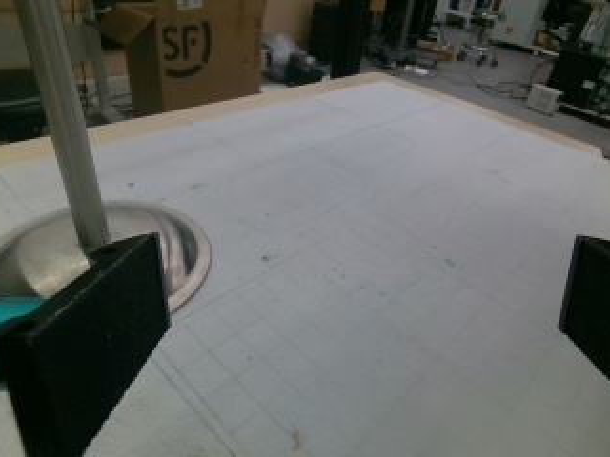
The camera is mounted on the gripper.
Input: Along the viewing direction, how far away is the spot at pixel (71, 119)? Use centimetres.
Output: 22.9cm.
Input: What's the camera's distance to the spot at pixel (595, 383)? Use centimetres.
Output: 24.5cm.
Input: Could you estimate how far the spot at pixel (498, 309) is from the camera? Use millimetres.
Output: 291mm.
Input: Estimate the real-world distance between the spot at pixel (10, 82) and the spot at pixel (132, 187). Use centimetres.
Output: 102.4cm.
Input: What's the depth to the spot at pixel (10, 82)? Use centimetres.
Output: 111.3cm.
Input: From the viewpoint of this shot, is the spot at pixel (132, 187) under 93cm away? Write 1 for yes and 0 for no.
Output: 1
